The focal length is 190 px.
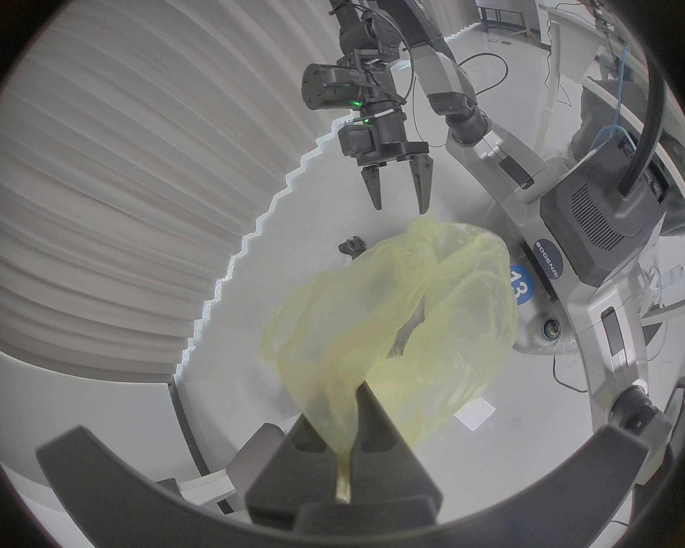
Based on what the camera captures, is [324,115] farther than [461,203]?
Yes

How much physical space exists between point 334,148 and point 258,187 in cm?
61.7

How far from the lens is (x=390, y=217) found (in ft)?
2.88

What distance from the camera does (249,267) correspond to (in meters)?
1.24

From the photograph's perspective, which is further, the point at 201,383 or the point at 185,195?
the point at 201,383

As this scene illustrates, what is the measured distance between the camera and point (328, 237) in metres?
1.00

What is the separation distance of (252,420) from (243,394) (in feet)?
0.53

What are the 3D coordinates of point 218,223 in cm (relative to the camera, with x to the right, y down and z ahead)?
(-84.3, -35.1, 113.9)

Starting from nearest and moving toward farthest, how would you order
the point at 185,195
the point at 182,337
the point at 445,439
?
the point at 445,439 → the point at 185,195 → the point at 182,337

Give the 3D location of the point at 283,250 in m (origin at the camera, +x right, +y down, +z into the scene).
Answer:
(-0.359, -0.146, 1.129)

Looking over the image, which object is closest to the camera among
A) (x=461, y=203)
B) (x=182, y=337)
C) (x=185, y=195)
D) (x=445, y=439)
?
(x=445, y=439)

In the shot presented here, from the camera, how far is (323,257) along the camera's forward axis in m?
0.97

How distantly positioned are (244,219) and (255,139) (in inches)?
21.46

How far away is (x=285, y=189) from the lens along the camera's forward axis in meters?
1.32

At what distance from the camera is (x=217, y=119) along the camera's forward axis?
0.74 metres

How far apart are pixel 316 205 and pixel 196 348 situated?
1.50m

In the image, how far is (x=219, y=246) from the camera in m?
1.21

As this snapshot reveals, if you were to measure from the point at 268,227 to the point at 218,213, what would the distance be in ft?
1.14

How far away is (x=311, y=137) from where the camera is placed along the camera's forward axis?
119.5 cm

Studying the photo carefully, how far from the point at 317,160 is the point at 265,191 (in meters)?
0.44

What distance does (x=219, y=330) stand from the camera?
1206mm

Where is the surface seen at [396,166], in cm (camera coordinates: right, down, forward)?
(29.8, -58.9, 95.6)

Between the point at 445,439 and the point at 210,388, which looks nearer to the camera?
the point at 445,439
